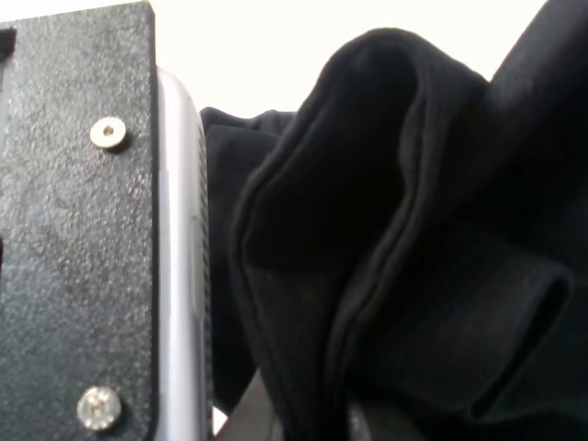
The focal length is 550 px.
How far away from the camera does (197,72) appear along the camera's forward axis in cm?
33.7

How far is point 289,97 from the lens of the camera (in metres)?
0.313

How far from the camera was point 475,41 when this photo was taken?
0.285 m

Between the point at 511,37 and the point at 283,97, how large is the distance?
0.398 feet

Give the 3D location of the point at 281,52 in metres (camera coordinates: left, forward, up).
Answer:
(0.006, 0.322, 0.099)

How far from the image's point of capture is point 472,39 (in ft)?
0.936

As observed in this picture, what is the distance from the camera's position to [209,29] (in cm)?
34.3

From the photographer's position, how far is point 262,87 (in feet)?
1.049

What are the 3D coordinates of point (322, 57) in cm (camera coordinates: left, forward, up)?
(-1.7, 31.3, 9.4)

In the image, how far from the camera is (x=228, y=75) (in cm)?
32.9

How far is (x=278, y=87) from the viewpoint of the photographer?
316 millimetres

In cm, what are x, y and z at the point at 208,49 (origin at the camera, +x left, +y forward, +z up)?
(5.1, 33.9, 10.6)

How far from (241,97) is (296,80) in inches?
1.34

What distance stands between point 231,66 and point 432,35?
116 millimetres

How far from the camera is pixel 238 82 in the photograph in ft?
1.069
